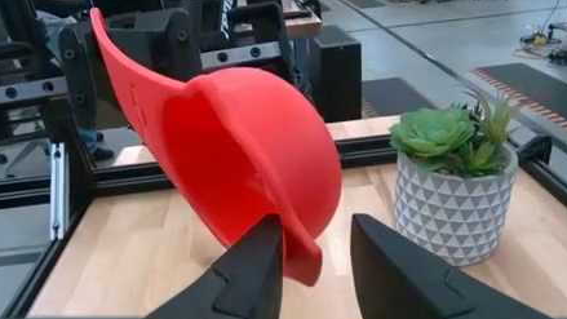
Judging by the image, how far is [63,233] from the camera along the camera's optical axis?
0.633 m

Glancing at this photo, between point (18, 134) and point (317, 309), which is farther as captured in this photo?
point (317, 309)

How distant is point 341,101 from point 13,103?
8.616ft

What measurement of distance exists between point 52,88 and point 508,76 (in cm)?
379.2

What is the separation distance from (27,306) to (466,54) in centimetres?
423.3

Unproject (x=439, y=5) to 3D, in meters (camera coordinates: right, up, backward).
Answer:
(2.009, 1.974, -5.405)

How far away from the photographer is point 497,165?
45.0 cm

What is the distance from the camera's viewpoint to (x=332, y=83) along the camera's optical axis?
106.94 inches

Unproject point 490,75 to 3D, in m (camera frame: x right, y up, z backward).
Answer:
(1.719, 0.697, -3.485)

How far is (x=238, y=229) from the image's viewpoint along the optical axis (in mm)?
147

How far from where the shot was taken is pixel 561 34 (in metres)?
3.984

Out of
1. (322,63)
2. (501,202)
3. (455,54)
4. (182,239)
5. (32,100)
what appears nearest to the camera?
(32,100)

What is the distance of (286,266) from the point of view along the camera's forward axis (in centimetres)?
11.1

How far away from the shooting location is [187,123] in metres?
0.134

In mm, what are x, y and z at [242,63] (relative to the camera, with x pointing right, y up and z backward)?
(-26, 60, -266)

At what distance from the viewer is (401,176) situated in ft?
1.634

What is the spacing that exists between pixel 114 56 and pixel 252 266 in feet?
0.329

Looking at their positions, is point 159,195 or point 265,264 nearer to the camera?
point 265,264

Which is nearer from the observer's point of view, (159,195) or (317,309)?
(317,309)

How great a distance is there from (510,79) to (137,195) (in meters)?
3.435

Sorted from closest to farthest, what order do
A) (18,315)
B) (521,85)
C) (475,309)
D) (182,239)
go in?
1. (475,309)
2. (18,315)
3. (182,239)
4. (521,85)

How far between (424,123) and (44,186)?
0.640 metres

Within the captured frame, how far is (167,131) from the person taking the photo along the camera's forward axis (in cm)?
13.5
